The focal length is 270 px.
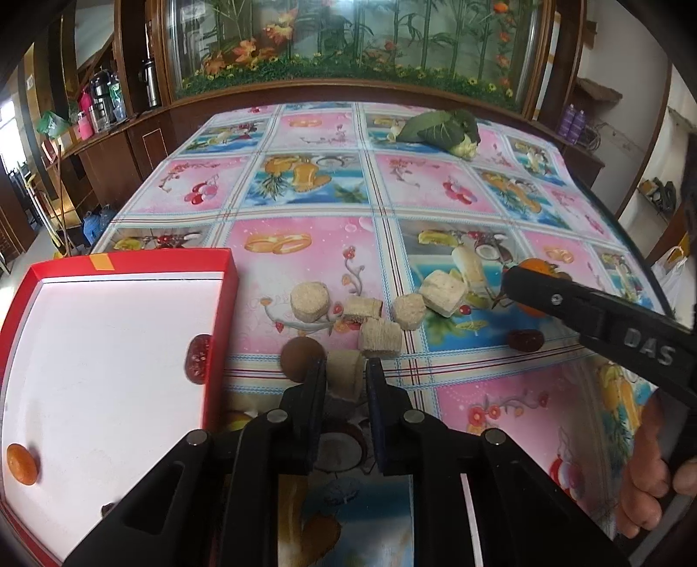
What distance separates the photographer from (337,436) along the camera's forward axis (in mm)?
125

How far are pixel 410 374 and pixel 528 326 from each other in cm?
10.7

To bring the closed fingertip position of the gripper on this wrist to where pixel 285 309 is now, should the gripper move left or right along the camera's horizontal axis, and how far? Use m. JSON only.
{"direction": "left", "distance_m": 0.038}

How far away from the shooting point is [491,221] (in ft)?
0.807

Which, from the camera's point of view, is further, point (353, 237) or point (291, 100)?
point (291, 100)

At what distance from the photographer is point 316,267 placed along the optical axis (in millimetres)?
194

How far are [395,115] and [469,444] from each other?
0.496 metres

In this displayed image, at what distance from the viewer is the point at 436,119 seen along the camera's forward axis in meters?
0.339

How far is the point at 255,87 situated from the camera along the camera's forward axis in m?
0.850

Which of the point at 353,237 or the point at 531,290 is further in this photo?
the point at 353,237

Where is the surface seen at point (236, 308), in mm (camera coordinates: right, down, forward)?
(-73, 9, 169)

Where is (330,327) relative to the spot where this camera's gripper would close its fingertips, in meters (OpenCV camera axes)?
(-0.009, -0.015, 0.035)

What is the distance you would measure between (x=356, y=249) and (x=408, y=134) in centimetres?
26.6

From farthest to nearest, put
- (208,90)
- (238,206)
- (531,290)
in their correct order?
(208,90)
(238,206)
(531,290)

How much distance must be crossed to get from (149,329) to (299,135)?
1.144ft

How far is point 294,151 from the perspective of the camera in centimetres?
31.9

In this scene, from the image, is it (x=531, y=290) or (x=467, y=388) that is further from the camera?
(x=467, y=388)

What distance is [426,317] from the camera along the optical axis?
17.2 centimetres

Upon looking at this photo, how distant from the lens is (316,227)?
22.0 cm

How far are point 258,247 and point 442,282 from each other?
0.461 ft

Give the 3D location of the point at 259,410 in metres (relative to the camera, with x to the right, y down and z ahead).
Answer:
(-0.046, 0.062, 0.131)

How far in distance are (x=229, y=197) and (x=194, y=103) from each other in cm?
114.3

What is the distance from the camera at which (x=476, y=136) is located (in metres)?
0.332

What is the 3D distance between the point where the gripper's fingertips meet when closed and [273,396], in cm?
4.4

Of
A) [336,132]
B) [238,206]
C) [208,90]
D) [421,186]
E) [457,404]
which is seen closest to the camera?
[457,404]

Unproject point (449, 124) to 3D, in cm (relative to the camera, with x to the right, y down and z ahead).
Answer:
(15.5, -25.5, 32.1)

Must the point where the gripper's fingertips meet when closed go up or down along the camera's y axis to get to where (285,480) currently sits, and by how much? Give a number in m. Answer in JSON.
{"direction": "down", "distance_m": 0.057}
